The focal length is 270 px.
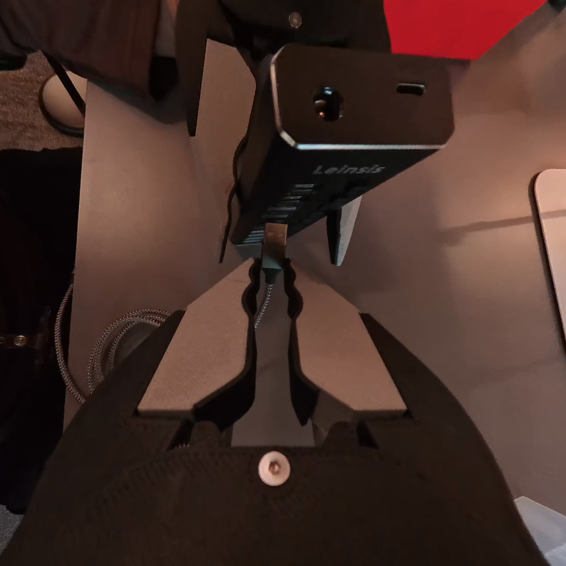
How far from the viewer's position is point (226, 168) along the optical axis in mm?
130

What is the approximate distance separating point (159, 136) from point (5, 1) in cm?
11.8

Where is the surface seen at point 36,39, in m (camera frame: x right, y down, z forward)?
(-0.186, -0.183, 0.195)

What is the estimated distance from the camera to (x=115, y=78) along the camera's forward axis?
0.667 ft

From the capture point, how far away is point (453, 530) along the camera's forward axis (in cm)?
4.3

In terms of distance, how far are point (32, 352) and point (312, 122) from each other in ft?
1.16

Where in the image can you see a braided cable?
(262, 307)

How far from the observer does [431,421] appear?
0.06 m

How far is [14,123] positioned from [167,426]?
4.336 feet

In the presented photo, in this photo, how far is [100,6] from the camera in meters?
0.18

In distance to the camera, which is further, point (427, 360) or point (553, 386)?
point (553, 386)

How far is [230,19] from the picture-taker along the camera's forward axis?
4.68 inches

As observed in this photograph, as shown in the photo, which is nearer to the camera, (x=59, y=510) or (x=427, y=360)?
(x=59, y=510)

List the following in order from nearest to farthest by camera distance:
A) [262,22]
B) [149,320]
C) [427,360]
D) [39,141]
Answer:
[262,22], [149,320], [427,360], [39,141]

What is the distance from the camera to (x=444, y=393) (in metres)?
0.07

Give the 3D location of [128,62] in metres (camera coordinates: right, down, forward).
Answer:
(-0.116, -0.165, 0.197)

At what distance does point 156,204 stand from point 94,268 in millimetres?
69

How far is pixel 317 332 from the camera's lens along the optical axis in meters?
0.09
